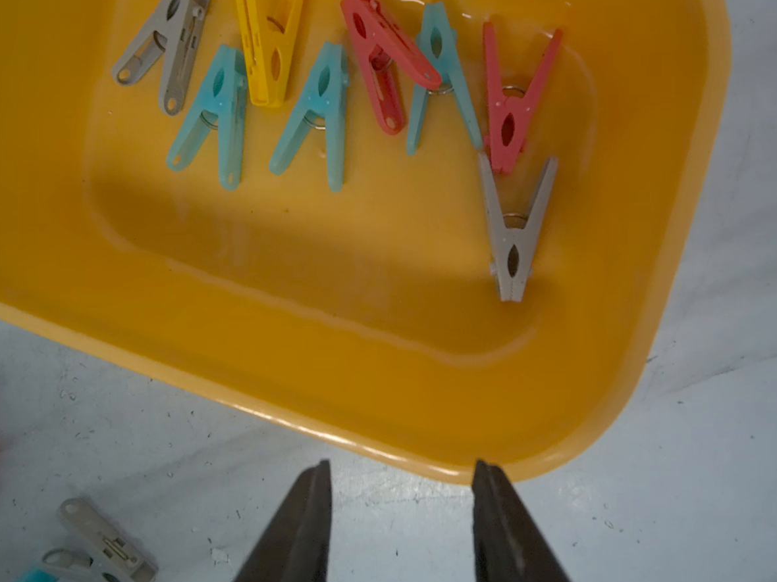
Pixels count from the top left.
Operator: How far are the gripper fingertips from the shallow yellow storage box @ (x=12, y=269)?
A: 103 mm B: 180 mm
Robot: B
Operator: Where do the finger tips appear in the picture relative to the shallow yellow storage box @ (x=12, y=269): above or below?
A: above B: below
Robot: B
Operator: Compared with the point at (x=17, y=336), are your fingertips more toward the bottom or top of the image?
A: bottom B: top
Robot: A
